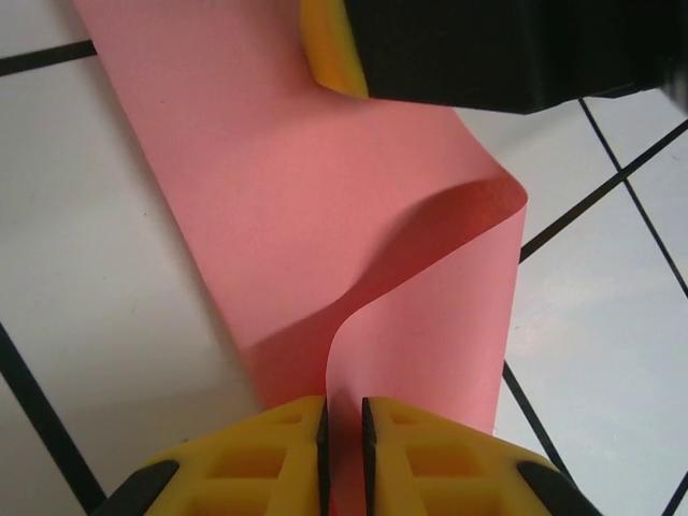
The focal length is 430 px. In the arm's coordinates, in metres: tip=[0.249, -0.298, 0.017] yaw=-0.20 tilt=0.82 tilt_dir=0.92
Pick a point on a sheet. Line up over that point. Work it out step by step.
Sheet: at (323, 216)
Spot straight below the gripper: (348, 415)
Gap right in the image: about -0.005 m
Gap up in the image: about 0.048 m
Image right, in the arm's axes = (cos(yaw), sin(yaw)) = (cos(-0.20), sin(-0.20)) = (0.980, -0.199)
Image up, in the arm's axes = (-sin(yaw), cos(yaw)) = (0.199, 0.980)
Move = gap right * image right + gap up * image up = -0.005 * (0.980, -0.199) + 0.048 * (0.199, 0.980) = (0.005, 0.048) m
Goal = tip + move = (0.249, -0.298) + (0.005, 0.048) = (0.254, -0.250) m
Distance to move = sqrt(0.005^2 + 0.048^2) = 0.048 m
Already lined up (within 0.02 m)? 0.048 >= 0.02, so no
